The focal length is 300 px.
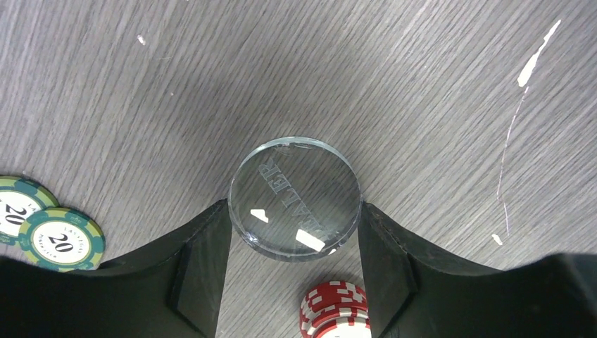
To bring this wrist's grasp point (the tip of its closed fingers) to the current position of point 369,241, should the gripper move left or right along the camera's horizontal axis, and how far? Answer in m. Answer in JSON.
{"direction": "right", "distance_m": 0.031}

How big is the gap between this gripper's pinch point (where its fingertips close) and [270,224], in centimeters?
1.5

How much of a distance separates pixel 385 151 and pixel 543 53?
0.075 metres

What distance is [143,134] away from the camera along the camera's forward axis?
0.464 ft

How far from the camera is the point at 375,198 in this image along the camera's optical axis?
0.151 metres

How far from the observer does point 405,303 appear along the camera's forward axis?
0.081m

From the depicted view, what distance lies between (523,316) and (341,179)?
0.341 ft

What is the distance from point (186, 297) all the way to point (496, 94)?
14.4 cm

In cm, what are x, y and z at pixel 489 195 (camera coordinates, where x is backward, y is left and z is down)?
(-14.9, -9.4, 1.3)

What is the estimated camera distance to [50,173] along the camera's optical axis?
0.150 meters

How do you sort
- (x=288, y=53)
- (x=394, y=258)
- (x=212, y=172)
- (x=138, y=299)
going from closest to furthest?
1. (x=138, y=299)
2. (x=394, y=258)
3. (x=288, y=53)
4. (x=212, y=172)

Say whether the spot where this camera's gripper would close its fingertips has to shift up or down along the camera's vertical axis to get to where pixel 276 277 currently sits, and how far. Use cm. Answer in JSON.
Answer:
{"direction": "down", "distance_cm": 4.1}

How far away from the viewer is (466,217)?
0.153 meters

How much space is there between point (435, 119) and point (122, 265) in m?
0.129

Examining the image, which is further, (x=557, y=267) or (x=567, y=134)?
(x=567, y=134)

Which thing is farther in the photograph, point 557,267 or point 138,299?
point 138,299

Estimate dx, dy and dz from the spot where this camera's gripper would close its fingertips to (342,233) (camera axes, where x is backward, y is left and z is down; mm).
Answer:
(-7, -26, 14)

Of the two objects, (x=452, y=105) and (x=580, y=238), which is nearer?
(x=452, y=105)

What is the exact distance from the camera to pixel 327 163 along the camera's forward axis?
0.143m

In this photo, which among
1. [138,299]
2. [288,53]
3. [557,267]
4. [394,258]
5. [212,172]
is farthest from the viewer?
[212,172]

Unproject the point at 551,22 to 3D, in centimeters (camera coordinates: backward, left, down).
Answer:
(-12.1, -10.1, -5.9)

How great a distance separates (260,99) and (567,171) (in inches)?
5.84

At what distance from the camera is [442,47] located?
125 mm

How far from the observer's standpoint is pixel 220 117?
13.8 centimetres

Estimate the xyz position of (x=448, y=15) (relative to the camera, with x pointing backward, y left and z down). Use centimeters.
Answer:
(-12.1, -6.0, -6.2)

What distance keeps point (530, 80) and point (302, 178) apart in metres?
0.108

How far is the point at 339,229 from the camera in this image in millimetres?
156
